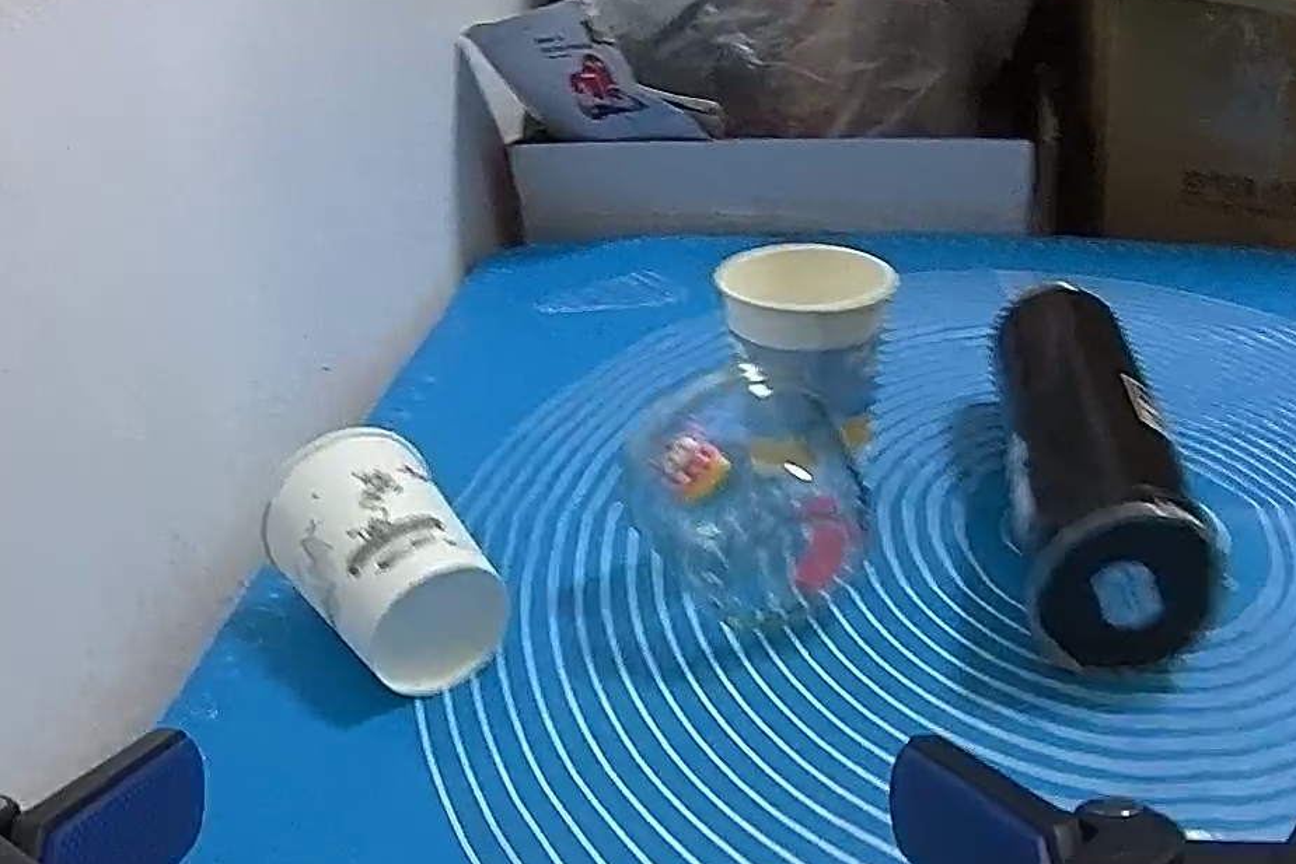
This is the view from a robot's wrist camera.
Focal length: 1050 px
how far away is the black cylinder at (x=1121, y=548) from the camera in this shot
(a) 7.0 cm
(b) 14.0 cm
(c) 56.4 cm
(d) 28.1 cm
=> d
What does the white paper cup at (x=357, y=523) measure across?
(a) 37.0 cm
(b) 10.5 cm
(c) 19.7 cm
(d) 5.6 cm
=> d
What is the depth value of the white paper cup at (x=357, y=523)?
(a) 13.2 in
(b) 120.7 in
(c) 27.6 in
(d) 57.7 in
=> a
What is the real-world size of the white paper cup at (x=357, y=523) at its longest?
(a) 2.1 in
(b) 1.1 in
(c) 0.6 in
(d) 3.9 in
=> d
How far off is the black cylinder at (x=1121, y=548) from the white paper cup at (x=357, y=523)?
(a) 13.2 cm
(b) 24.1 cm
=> b
